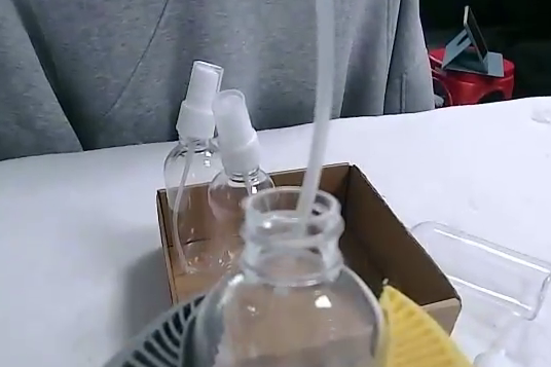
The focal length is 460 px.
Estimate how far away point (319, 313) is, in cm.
12.3
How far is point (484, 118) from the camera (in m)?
0.552
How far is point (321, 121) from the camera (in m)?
0.511
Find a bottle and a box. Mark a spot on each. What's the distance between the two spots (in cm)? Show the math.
Bottle: at (288, 333), depth ≈ 12.1 cm
Box: at (379, 249), depth ≈ 33.7 cm
Offset in the image plane ≈ 7.3 cm
Depth offset = 33.7 - 12.1 = 21.6 cm
Total distance = sqrt(offset in the image plane^2 + depth offset^2) = sqrt(7.3^2 + 21.6^2) = 22.8 cm
